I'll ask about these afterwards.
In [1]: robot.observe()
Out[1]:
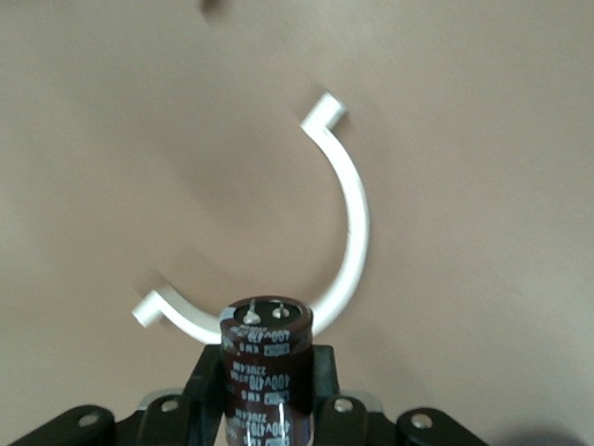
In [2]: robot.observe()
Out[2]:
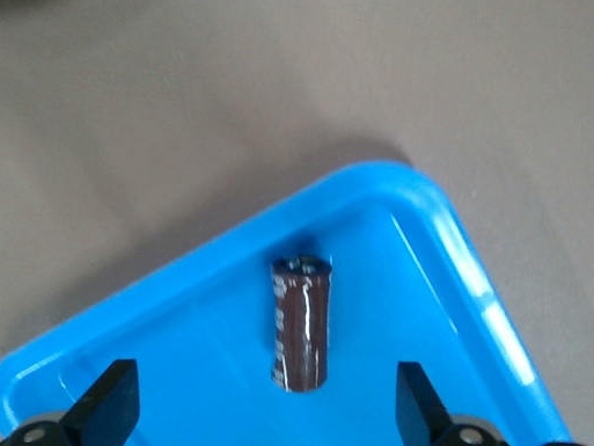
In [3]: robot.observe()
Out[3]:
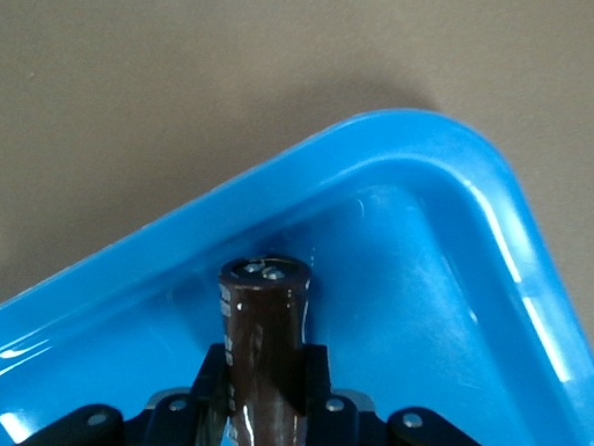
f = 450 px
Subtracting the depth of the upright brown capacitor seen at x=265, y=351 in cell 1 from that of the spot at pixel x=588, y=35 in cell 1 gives 11 cm.
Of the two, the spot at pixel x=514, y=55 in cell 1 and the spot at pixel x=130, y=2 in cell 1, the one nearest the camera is the spot at pixel x=514, y=55 in cell 1.
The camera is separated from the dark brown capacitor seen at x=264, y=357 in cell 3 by 14 cm.
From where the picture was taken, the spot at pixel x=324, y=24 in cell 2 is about 20 cm away.
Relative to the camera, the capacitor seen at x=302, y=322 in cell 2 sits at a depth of 21 cm.
